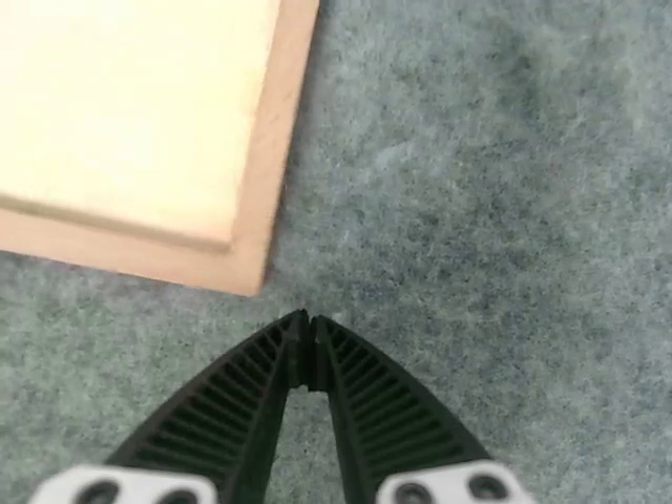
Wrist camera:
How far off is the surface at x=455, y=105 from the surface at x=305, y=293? Best guess: 7.3 cm.
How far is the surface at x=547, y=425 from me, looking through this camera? Around 15.6 cm.
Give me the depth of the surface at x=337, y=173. Estimated at 13.9 cm.
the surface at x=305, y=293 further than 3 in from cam Yes
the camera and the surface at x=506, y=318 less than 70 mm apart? No
